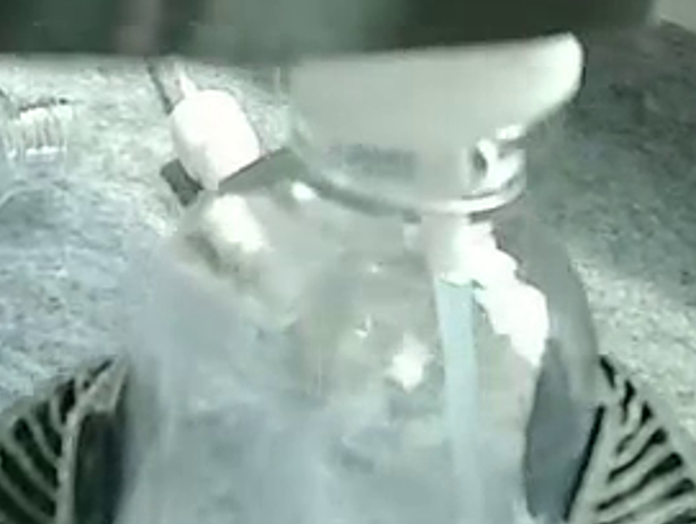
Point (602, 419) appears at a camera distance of 118 mm.
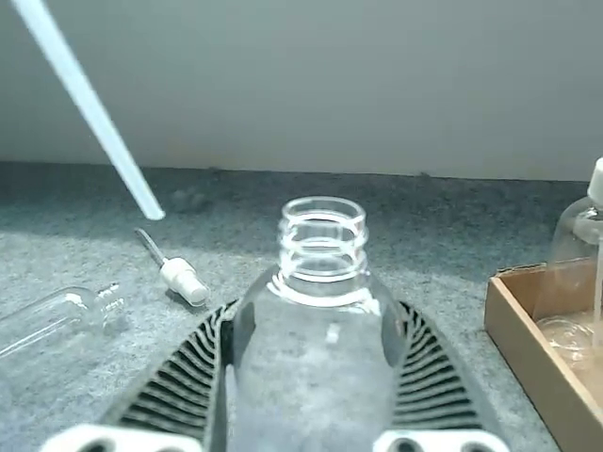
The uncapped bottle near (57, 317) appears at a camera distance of 323 mm.
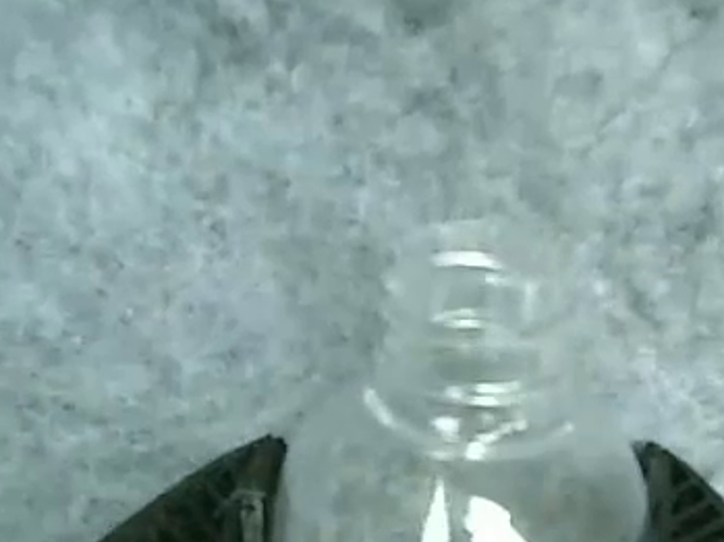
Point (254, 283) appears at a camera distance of 114 mm.
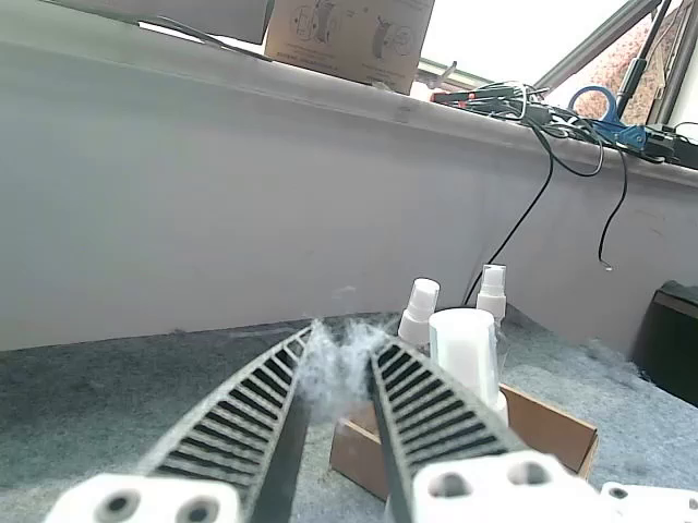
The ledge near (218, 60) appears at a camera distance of 413 mm.
